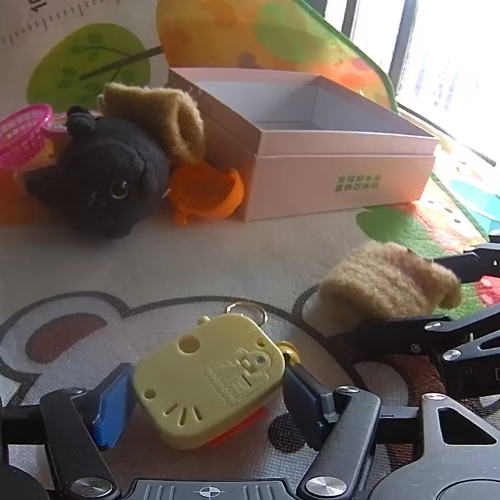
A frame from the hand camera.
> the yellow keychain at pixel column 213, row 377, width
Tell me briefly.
About 5 centimetres across.
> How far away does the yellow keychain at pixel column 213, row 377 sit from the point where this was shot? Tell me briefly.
13 centimetres, roughly.
